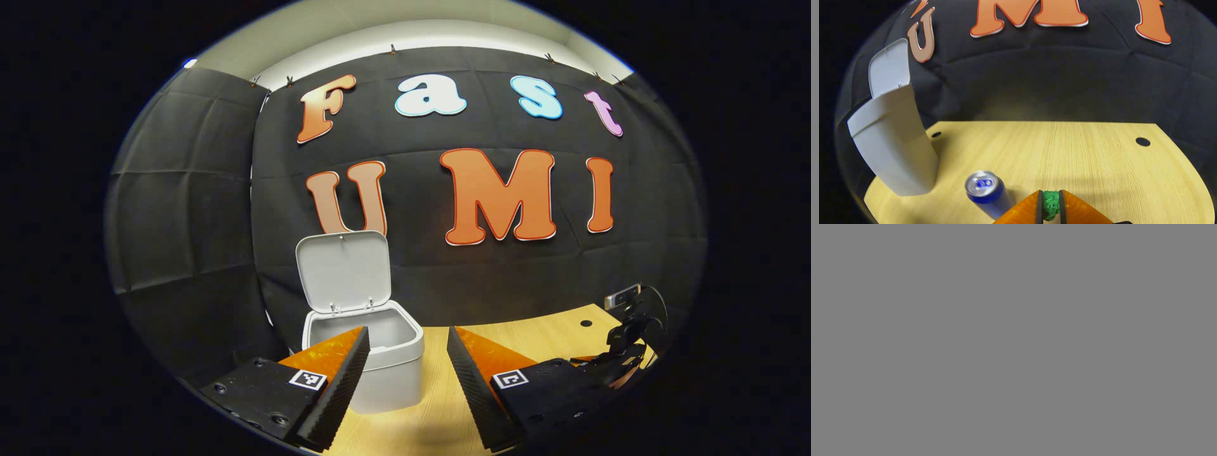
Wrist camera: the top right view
**How far does the wooden desktop at (1098, 167) lie from the point of view of this shot? I need it in cm.**
It's 27.5 cm away.

**The blue pop can at (988, 193): less than 20 cm from camera?**
Yes.

**Quick one: the green crumpled paper at (1051, 203) nearer the lens than point (1119, 41)?**
Yes.

**If I drew a straight line from the blue pop can at (988, 193) to point (933, 107), how long would it be? I need it in cm.**
The distance is about 62.2 cm.

**For the log: distance between the wooden desktop at (1098, 167) and the green crumpled paper at (1051, 203)? I need it in cm.**
Straight line: 23.8 cm.

**Do you think point (1099, 35) or point (993, 90) is closer to the camera?**
Point (1099, 35) is the nearer one.

**Tell me which of point (933, 107) and point (988, 31) is more distant from the lens.**
Point (933, 107).

**Tell me how far into the scene point (1029, 88) sits, measured from the camera. I need it in cm.**
It's 47.2 cm away.

